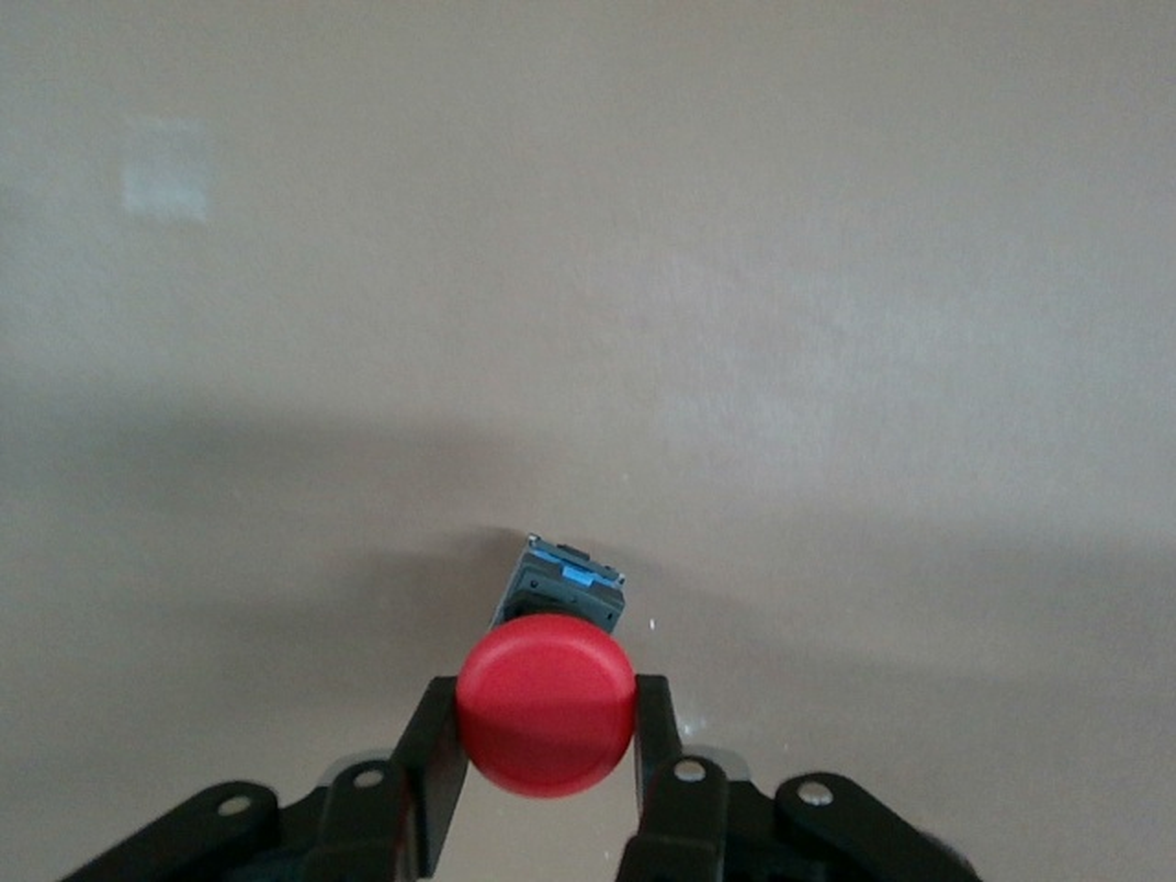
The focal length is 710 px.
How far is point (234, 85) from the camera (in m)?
0.215
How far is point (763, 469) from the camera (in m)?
0.238
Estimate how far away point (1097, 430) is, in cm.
24.7
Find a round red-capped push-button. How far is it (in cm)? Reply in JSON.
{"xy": [544, 684], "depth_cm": 15.0}
